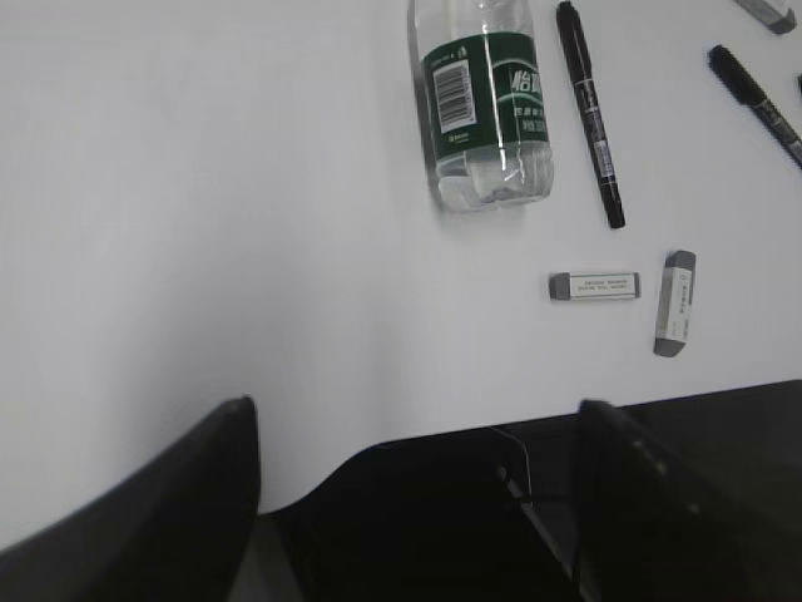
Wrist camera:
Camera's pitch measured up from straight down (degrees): 20 degrees
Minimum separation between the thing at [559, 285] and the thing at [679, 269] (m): 0.069 m
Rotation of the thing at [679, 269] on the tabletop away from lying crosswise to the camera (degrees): 80 degrees
